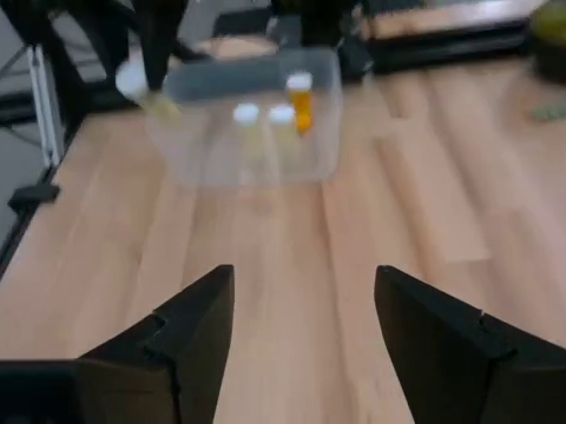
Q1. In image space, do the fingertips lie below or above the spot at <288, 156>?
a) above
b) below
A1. b

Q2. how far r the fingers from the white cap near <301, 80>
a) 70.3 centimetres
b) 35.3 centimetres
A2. b

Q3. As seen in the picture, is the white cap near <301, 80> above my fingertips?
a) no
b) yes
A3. b

